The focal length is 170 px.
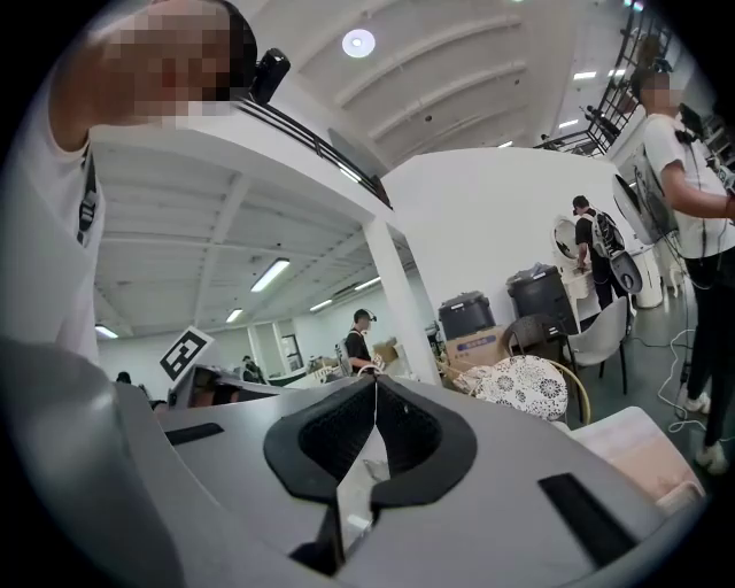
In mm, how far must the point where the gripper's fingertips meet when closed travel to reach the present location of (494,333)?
1758

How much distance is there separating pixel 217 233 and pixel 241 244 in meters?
0.53

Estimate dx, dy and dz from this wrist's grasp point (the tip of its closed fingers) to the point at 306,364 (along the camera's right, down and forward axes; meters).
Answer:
(-2.371, 2.491, 5.611)

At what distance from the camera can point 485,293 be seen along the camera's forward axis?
220.5cm

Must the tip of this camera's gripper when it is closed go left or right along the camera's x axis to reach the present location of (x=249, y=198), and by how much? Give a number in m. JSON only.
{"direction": "left", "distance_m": 1.175}

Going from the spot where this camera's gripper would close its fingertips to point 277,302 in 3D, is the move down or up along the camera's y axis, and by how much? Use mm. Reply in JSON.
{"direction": "down", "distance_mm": 199}

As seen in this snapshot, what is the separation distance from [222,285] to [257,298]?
128.4 cm

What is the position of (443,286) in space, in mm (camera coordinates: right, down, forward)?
(1082, -105, 2531)

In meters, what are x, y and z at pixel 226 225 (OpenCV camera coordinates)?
(-1.382, -0.642, 1.298)

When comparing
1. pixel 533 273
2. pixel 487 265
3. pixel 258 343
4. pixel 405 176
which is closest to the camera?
pixel 533 273

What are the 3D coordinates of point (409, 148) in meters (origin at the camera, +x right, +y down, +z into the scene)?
(1.229, -4.860, 4.772)

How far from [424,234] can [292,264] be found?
94.34 inches

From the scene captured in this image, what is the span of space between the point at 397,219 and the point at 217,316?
200.44 inches

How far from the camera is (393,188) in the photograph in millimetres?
2894

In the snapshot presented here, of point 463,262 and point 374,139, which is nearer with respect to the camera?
point 463,262

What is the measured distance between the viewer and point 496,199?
201.2 cm

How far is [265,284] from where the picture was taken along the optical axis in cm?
259.4

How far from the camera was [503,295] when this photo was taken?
2.06 metres

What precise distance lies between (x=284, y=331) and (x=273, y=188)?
5320 millimetres

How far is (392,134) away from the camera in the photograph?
4155 millimetres

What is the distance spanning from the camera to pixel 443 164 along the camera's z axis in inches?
92.92

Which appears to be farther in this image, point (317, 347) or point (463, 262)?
point (317, 347)

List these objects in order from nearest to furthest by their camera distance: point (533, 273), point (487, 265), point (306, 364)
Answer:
point (533, 273)
point (487, 265)
point (306, 364)

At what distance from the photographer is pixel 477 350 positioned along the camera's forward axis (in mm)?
1467

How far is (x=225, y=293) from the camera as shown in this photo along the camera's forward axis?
2933mm

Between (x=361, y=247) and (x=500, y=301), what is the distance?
8.542ft

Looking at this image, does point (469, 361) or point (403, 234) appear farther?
point (403, 234)
